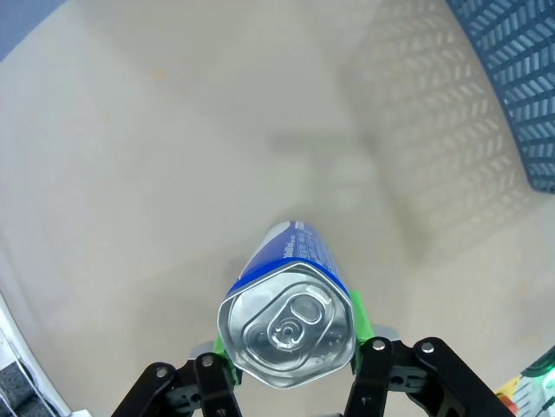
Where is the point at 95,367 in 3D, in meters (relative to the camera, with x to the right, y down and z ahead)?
(-0.199, 0.151, 0.266)

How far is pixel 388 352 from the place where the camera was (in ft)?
0.321

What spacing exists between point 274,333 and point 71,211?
0.798ft

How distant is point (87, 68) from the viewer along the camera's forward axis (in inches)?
9.09

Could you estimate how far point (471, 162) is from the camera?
23.5 cm

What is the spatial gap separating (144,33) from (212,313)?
257mm

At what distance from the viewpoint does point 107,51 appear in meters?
0.229

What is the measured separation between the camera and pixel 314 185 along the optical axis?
241 mm

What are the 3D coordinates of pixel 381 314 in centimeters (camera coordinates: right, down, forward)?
(8.4, 7.6, 25.2)

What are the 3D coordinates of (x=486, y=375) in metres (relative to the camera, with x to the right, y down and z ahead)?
(0.217, 0.161, 0.259)

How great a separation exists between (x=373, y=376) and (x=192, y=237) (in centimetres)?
19.3

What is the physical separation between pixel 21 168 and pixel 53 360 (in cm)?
21.6

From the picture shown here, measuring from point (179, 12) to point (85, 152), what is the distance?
15.2 centimetres

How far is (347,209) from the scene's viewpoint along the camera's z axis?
242 mm

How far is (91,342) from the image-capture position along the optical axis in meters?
0.262

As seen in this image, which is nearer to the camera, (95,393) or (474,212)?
(474,212)

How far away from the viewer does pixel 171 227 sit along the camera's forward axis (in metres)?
0.246

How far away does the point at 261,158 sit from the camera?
0.239 metres

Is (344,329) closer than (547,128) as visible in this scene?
Yes

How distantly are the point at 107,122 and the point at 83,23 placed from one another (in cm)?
12.5

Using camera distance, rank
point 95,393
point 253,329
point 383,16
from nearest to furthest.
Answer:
point 253,329
point 383,16
point 95,393

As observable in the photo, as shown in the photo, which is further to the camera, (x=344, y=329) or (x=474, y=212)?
(x=474, y=212)

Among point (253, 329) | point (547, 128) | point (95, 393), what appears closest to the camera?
point (253, 329)
